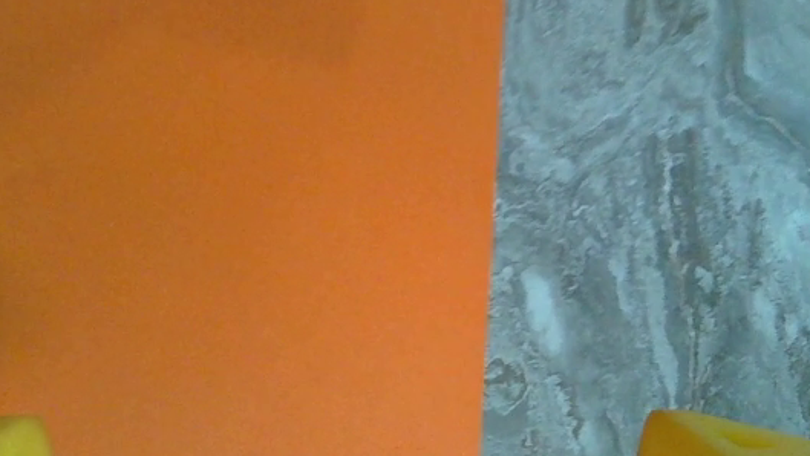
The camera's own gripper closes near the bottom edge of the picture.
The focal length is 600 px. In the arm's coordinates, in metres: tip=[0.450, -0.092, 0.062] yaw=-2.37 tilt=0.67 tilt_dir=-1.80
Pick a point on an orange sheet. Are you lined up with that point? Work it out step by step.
Orange sheet: pixel (166, 101)
Where the gripper would land if lowered straight down: (225, 364)
Gap right in the picture ≈ -0.011 m
Gap up in the picture ≈ 0.056 m
Picture right, in the arm's axes = (cos(yaw), sin(yaw)) = (cos(-2.37), sin(-2.37)) = (-0.717, -0.697)
Picture up, in the arm's axes = (-sin(yaw), cos(yaw)) = (0.697, -0.717)
Move = gap right × picture right + gap up × picture up = -0.011 × (-0.717, -0.697) + 0.056 × (0.697, -0.717) = (0.047, -0.032) m
Goal = tip + move = (0.450, -0.092) + (0.047, -0.032) = (0.497, -0.124) m
Distance to move = √(0.047² + (-0.032)²) = 0.057 m
Lined up (within 0.02 m)? 0.057 ≥ 0.02, so no
